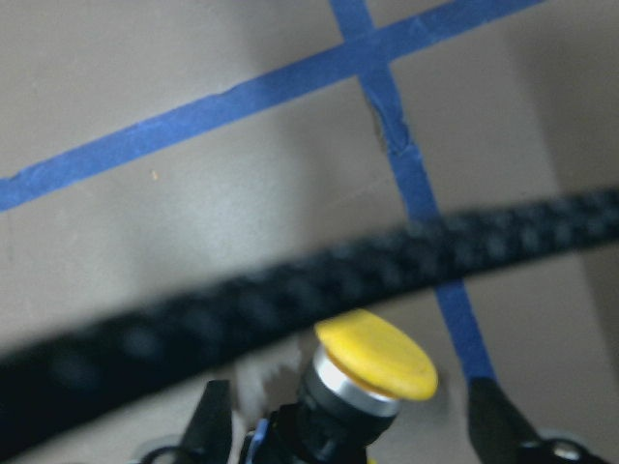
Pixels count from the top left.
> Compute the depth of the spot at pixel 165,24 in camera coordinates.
approximately 5.4 inches
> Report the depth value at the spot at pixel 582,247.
approximately 5.7 inches
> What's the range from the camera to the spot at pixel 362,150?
approximately 5.6 inches
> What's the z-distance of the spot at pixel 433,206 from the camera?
approximately 5.7 inches
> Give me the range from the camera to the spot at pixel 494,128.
approximately 5.5 inches
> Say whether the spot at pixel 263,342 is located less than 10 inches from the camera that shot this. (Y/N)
Y
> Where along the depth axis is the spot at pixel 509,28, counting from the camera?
approximately 5.3 inches
